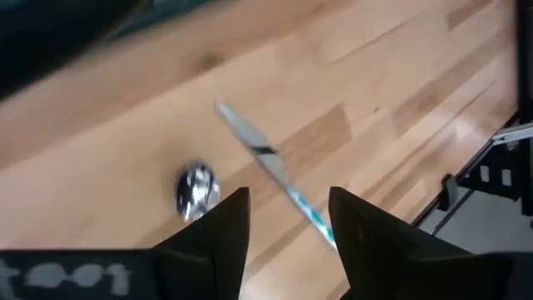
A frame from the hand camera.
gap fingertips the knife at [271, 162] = 16.6 centimetres
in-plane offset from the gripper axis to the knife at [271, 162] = left 0.8 centimetres, down 4.8 centimetres
